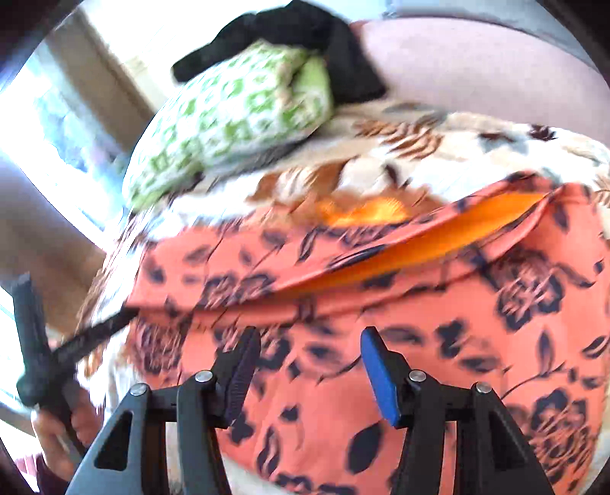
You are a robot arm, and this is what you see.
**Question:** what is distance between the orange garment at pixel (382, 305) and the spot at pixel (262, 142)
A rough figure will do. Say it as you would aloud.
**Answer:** thirty centimetres

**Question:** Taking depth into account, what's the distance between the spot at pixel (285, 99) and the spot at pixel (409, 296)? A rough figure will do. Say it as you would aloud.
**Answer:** twenty-nine centimetres

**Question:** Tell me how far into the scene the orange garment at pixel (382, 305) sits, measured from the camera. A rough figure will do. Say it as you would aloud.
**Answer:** fifteen centimetres

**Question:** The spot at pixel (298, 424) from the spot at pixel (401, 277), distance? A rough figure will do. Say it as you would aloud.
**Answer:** twelve centimetres

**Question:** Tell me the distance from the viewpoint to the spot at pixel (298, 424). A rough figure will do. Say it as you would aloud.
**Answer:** twelve centimetres

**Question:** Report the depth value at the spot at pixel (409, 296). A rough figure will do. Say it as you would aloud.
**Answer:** fourteen centimetres

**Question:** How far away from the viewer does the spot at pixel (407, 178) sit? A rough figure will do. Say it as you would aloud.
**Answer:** twenty-two centimetres

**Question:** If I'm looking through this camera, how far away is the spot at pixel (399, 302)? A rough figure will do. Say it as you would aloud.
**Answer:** fourteen centimetres

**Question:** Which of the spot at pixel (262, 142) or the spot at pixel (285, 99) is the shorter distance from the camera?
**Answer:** the spot at pixel (285, 99)

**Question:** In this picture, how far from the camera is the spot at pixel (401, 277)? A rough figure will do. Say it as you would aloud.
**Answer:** fifteen centimetres

